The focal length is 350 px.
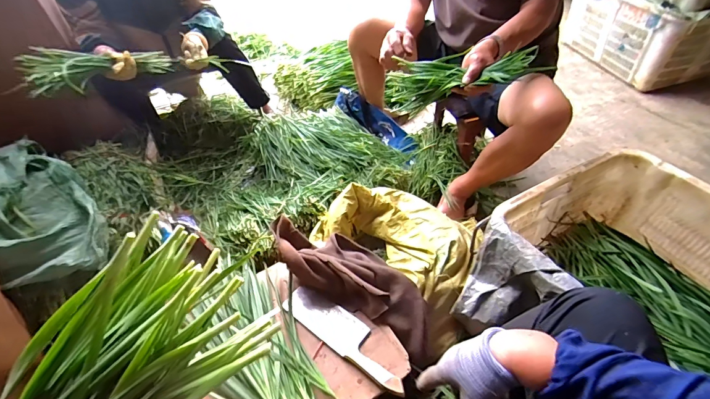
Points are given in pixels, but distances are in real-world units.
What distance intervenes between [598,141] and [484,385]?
1473 millimetres

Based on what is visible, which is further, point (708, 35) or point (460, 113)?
point (708, 35)

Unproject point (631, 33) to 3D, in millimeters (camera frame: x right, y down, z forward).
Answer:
(1395, -835, 1772)

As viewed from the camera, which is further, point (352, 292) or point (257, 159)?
point (257, 159)

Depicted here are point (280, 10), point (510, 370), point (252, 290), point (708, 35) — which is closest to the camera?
point (510, 370)

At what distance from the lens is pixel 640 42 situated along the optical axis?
1738mm

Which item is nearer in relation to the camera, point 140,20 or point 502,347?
point 502,347

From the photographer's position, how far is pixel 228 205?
1.233 metres

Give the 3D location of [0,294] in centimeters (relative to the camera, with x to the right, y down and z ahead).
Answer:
(-82.8, 22.1, 82.1)

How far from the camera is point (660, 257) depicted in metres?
0.895

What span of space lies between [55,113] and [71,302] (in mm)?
1314

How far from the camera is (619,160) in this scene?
872 mm

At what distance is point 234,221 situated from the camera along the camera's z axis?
1.111 m

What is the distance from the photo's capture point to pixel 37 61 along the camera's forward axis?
852 millimetres

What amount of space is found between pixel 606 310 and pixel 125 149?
4.783ft

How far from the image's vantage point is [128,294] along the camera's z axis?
1.069 ft

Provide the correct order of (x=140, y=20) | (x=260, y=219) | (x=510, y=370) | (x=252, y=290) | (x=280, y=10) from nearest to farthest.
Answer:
(x=510, y=370) < (x=252, y=290) < (x=260, y=219) < (x=140, y=20) < (x=280, y=10)

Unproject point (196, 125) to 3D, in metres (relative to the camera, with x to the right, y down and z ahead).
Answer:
(-0.664, -0.312, 1.474)

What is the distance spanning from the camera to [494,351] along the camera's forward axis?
1.298ft

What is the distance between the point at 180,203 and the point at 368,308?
3.012ft

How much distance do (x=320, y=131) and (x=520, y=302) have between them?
0.900 m

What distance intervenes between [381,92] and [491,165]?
1.787 feet

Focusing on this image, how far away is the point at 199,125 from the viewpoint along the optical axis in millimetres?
1471
